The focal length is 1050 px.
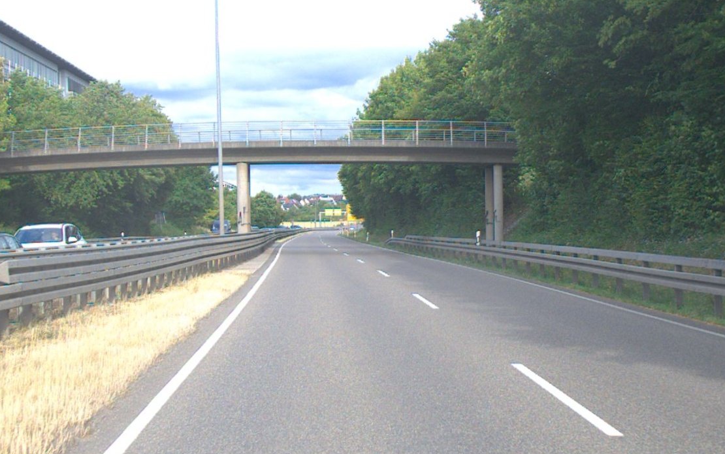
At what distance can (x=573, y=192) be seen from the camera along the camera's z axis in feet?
148

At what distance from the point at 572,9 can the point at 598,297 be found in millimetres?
13203

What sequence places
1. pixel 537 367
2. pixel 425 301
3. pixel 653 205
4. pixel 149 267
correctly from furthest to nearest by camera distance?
pixel 653 205 > pixel 149 267 > pixel 425 301 > pixel 537 367

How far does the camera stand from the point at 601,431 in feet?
26.2

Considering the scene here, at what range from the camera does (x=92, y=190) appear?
254ft

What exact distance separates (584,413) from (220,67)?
36195mm

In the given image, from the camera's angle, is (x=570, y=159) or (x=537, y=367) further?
(x=570, y=159)

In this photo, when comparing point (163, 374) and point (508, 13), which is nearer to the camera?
point (163, 374)

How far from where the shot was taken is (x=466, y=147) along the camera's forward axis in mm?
55961

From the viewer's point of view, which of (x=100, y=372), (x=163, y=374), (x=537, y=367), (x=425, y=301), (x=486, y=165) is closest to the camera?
(x=100, y=372)

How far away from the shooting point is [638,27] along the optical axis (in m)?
30.8

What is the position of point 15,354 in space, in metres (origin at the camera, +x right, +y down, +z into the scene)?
(-4.19, 1.47, 12.71)

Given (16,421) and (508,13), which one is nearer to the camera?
(16,421)

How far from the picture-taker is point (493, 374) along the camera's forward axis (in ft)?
35.9

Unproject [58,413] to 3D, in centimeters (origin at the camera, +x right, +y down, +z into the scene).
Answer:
(-230, 135, 797)

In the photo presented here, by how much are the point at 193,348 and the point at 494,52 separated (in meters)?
29.6

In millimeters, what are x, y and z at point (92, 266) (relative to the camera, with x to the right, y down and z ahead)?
(-4716, 660, 18381)

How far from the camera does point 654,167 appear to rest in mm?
32652

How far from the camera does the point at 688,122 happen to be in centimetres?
2939

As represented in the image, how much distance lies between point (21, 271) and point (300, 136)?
157 ft

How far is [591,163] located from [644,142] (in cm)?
1288

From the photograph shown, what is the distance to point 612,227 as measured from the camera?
39.1 m

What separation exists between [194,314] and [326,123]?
39.7m
